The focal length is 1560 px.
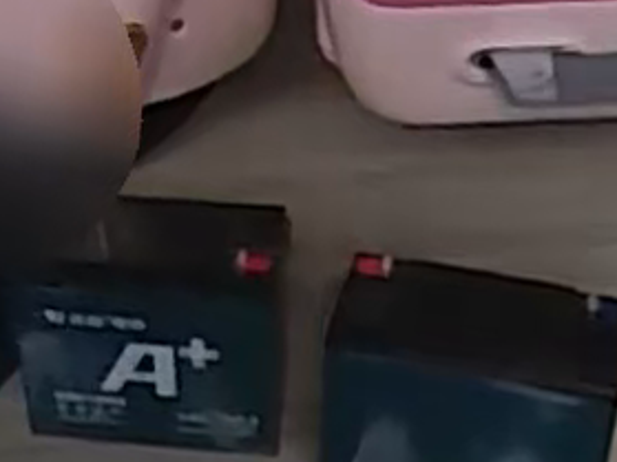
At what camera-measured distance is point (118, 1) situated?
1076mm

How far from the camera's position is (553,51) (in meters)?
1.066

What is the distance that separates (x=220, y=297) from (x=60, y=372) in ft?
0.490

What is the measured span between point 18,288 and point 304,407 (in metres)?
0.273

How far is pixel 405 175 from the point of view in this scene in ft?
4.373

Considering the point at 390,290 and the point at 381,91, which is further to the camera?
the point at 381,91

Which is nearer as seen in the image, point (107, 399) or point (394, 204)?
point (107, 399)

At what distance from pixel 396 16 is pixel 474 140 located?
0.320 meters

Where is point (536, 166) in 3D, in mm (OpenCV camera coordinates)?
(193, -55, 1345)

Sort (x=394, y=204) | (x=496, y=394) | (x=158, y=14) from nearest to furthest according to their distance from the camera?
(x=496, y=394)
(x=158, y=14)
(x=394, y=204)

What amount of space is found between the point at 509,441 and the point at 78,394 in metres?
0.305

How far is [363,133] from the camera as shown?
1.331 meters

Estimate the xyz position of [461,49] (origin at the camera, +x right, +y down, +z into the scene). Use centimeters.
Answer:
(10.2, -12.2, 105.9)

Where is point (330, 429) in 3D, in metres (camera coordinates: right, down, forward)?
(0.014, 0.130, 1.028)

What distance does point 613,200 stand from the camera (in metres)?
1.323

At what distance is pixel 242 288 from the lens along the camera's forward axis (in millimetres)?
1006

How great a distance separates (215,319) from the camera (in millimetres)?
1012

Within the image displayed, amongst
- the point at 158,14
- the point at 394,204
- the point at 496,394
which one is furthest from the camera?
the point at 394,204

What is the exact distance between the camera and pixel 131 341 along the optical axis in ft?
3.418

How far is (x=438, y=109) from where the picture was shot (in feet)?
3.685

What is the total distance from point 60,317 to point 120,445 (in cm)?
12.7

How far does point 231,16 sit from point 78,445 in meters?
0.332
